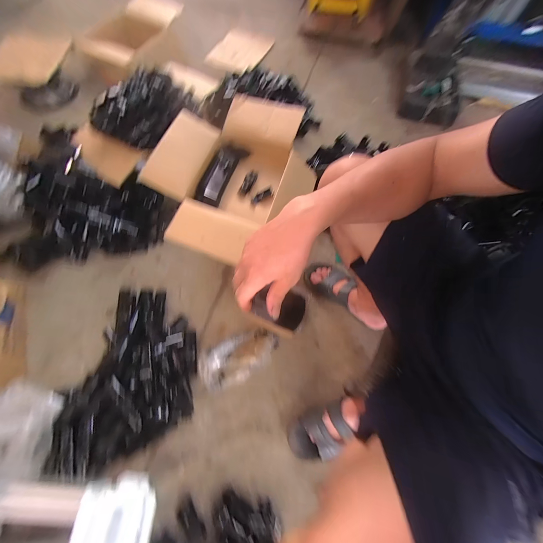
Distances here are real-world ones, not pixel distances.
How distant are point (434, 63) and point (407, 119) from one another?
34.2 cm

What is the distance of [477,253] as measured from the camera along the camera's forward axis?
0.41 m

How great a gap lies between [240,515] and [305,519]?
15.2cm

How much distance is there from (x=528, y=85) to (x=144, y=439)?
8.255ft

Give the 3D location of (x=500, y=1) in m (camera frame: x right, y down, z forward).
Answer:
(1.076, -1.267, 1.081)

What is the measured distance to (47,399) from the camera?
1.957ft

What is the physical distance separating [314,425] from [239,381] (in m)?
0.23

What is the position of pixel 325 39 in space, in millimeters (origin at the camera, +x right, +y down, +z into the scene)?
(300, -1276, 1266)

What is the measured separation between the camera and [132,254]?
0.79 meters

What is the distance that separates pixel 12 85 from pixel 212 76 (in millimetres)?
937

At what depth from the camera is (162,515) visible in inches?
21.25

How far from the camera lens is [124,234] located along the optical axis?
0.76 m

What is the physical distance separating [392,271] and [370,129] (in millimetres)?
925

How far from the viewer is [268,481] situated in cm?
58.3

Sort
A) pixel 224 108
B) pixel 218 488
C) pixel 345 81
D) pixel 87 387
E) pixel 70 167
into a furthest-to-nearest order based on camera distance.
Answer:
pixel 345 81, pixel 224 108, pixel 70 167, pixel 87 387, pixel 218 488

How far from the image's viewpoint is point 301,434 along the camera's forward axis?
0.60 metres

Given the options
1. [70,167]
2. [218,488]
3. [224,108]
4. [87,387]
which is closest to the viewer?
[218,488]

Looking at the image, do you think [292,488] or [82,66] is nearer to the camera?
[292,488]

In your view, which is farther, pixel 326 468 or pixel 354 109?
pixel 354 109

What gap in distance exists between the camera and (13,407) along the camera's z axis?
0.56 metres

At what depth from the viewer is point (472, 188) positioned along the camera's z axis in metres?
0.30

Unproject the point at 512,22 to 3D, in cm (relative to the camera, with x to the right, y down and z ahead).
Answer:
(126.0, -129.8, 120.1)
